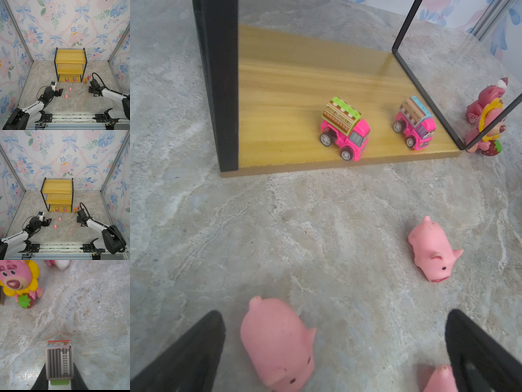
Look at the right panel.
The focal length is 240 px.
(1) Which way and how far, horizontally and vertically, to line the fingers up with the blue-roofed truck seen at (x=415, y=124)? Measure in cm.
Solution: right 9.1 cm, up 3.0 cm
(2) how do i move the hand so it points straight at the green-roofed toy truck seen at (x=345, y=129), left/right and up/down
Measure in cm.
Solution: right 1.1 cm, up 3.6 cm
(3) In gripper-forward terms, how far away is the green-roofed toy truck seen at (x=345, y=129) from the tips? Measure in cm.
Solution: 14.7 cm
